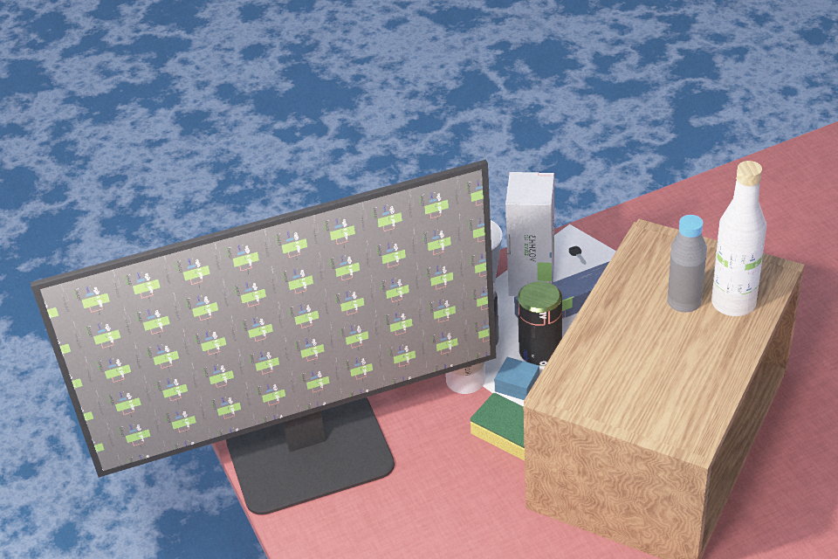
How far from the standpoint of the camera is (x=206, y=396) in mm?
1887

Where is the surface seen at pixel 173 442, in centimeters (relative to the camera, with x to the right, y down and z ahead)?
(-33.8, 22.4, 192.1)

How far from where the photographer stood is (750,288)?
1.855m

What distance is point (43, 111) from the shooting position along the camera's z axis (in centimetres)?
381.3

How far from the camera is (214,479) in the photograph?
282.8cm

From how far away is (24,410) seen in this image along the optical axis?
300.3cm

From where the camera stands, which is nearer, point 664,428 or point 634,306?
point 664,428

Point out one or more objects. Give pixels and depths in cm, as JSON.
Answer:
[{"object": "bottle", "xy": [687, 265], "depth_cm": 184.0}, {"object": "monitor", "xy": [279, 334], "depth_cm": 185.8}]

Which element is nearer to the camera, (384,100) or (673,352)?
(673,352)

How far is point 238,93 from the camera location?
3811 millimetres

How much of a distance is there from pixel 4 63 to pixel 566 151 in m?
1.657

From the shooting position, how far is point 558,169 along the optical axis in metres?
3.481

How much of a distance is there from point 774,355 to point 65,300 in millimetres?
1028

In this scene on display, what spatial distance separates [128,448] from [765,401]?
91.0cm

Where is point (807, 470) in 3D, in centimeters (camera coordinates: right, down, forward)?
(54.4, 26.7, 195.4)

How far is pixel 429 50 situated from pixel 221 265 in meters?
2.261

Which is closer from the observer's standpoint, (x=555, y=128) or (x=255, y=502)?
(x=255, y=502)

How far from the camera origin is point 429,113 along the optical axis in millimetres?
3688
